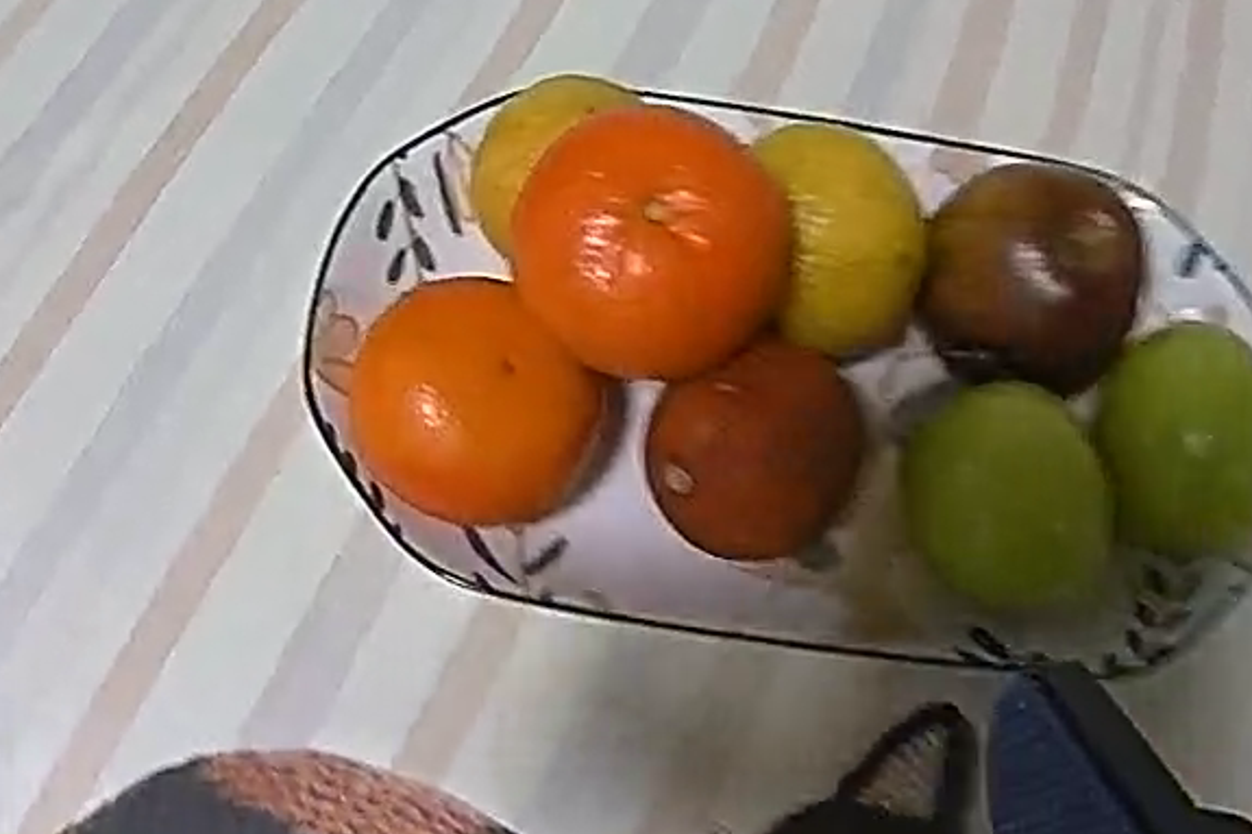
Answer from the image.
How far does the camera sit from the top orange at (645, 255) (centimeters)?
29.3 cm
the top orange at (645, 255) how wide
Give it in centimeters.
6.3 cm
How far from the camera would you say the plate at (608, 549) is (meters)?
0.342 m
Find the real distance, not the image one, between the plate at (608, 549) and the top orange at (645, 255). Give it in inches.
3.5 in
